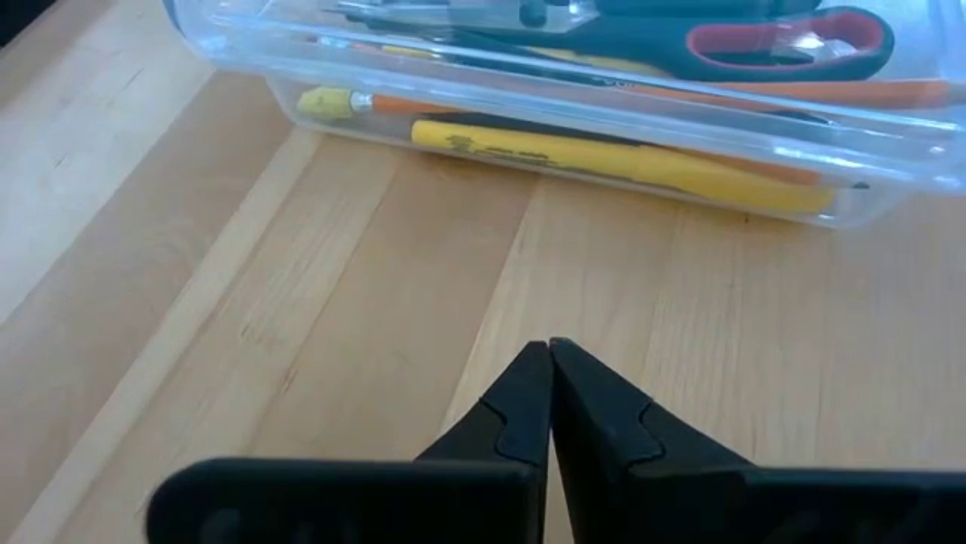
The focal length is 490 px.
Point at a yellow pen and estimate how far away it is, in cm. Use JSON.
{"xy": [652, 165], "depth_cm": 14.4}
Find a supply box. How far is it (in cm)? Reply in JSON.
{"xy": [762, 106], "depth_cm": 12.3}
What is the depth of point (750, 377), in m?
0.132
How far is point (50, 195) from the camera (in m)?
0.167
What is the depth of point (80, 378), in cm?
13.8
